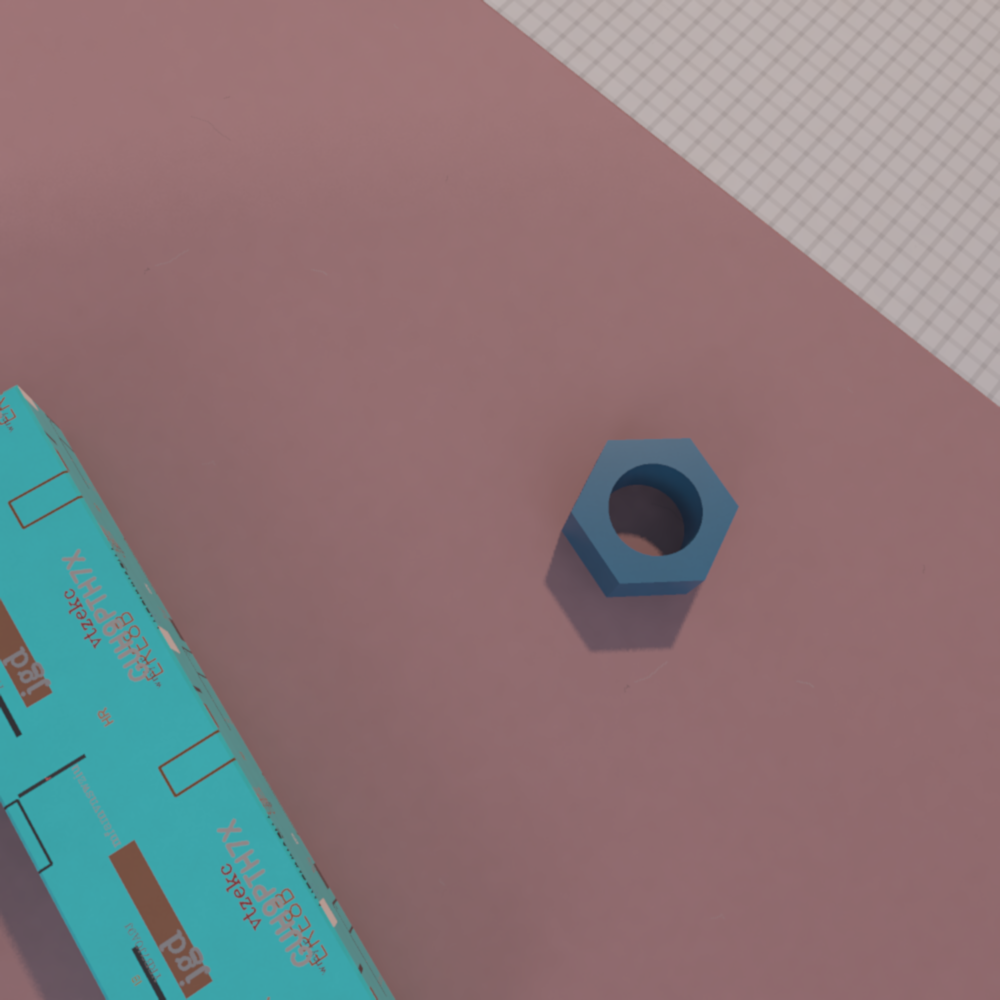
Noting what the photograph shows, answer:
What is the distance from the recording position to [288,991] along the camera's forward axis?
0.229 metres

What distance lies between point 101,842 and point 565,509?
0.143 metres

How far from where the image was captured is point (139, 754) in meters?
0.240

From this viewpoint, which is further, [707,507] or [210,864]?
[707,507]

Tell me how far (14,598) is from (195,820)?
2.61 inches

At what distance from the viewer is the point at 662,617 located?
11.48 inches

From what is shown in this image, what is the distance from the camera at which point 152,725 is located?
0.792ft

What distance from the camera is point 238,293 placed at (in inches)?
12.10

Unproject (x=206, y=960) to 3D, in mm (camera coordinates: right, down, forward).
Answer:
(-63, 99, 229)

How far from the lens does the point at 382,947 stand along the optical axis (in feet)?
0.867

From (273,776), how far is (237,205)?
0.164m

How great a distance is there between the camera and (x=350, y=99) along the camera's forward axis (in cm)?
32.7

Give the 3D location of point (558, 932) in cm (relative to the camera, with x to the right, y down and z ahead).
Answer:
(1.5, 10.9, 26.8)

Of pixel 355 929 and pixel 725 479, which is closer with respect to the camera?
pixel 355 929

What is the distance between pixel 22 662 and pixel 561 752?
13.3cm

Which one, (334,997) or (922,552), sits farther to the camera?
(922,552)

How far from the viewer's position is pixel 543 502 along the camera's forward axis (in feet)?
0.976
